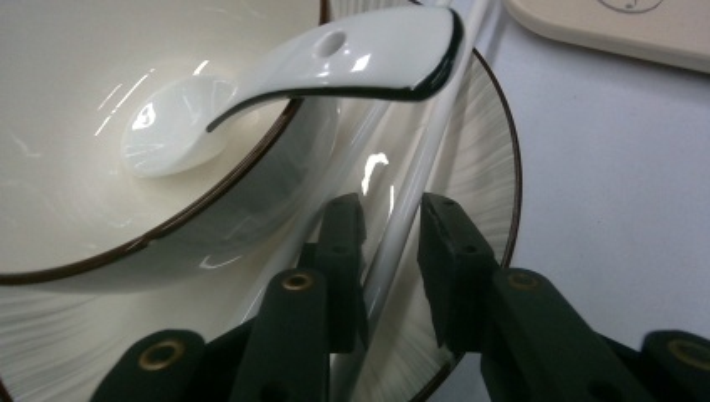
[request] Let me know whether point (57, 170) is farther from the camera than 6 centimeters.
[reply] yes
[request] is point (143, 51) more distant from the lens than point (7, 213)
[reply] yes
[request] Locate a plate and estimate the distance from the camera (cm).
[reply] (489, 168), 12 centimeters
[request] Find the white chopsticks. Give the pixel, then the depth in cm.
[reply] (411, 208), 11 centimeters
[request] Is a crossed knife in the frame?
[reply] no
